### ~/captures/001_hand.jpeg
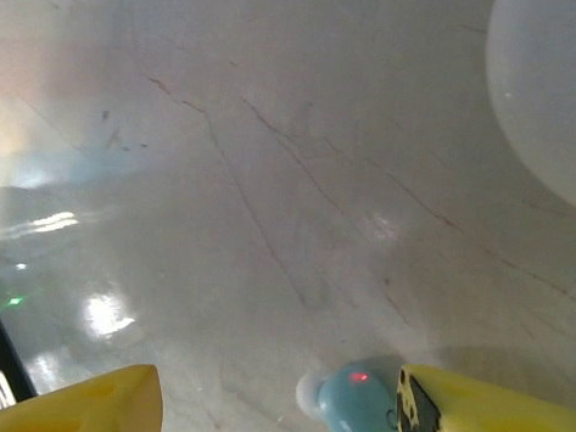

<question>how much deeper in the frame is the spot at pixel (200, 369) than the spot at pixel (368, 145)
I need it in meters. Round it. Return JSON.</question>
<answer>{"result_m": 0.06}</answer>
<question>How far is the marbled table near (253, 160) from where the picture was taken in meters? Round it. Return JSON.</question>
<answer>{"result_m": 0.12}</answer>
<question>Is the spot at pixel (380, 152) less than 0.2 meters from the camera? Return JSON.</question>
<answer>{"result": true}</answer>
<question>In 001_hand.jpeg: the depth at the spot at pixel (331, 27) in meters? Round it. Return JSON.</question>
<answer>{"result_m": 0.10}</answer>
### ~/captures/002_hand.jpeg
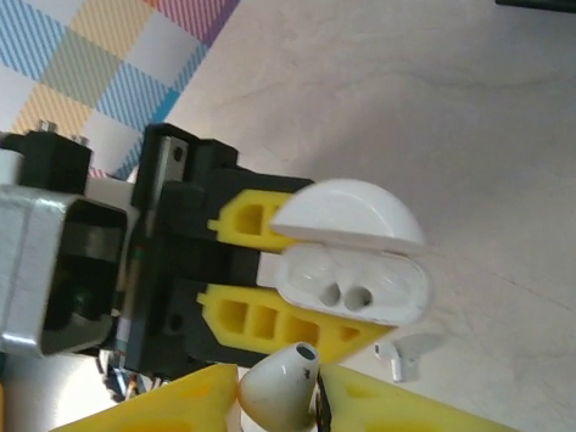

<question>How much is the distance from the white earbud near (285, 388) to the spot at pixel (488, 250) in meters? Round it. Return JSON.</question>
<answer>{"result_m": 0.30}</answer>
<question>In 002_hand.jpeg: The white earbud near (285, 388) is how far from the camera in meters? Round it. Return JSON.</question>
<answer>{"result_m": 0.08}</answer>
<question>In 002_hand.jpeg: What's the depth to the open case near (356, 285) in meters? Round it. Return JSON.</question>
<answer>{"result_m": 0.14}</answer>
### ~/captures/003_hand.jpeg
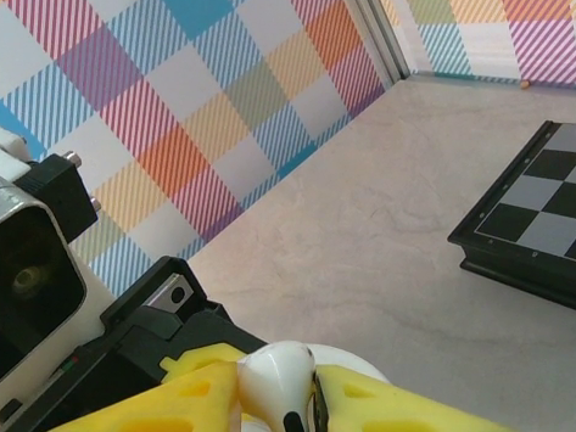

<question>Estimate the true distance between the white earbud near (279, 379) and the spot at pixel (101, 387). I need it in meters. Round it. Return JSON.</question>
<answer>{"result_m": 0.08}</answer>
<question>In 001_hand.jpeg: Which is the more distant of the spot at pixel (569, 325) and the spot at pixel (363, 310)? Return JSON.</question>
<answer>{"result": "spot at pixel (363, 310)"}</answer>
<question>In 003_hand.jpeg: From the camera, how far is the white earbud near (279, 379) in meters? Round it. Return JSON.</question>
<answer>{"result_m": 0.09}</answer>
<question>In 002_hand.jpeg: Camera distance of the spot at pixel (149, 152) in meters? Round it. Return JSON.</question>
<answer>{"result_m": 0.18}</answer>
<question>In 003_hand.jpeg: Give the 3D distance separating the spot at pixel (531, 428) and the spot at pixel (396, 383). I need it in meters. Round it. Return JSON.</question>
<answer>{"result_m": 0.11}</answer>
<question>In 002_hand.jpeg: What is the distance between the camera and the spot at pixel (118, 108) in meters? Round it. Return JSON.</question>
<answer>{"result_m": 0.73}</answer>
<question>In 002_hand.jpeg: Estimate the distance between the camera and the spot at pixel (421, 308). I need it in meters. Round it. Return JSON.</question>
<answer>{"result_m": 0.14}</answer>
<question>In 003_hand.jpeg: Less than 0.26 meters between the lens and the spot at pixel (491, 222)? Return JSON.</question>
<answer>{"result": false}</answer>
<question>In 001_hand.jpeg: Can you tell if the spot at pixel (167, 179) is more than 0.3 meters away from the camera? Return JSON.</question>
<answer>{"result": false}</answer>
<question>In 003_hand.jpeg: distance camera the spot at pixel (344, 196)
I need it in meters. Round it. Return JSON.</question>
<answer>{"result_m": 0.67}</answer>
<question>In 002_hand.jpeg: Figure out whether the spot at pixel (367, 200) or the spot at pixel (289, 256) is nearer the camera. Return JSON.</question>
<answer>{"result": "spot at pixel (367, 200)"}</answer>
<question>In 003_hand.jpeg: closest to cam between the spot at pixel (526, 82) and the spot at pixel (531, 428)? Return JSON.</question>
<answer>{"result": "spot at pixel (531, 428)"}</answer>
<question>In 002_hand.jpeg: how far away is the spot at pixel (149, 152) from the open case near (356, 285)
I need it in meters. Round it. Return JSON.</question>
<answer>{"result_m": 0.10}</answer>
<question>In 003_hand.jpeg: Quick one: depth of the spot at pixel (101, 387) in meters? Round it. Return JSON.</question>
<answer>{"result_m": 0.14}</answer>
